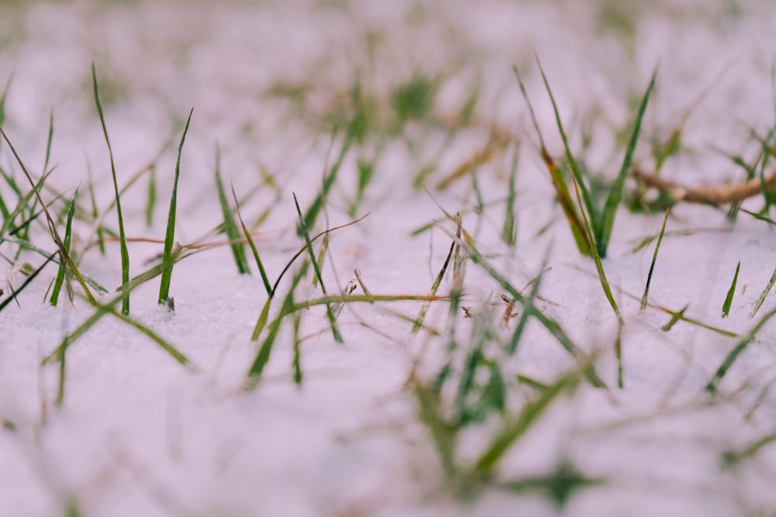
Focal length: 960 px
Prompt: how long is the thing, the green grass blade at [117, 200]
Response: 6.0 centimeters

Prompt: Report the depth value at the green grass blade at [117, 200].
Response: 23.1 centimeters

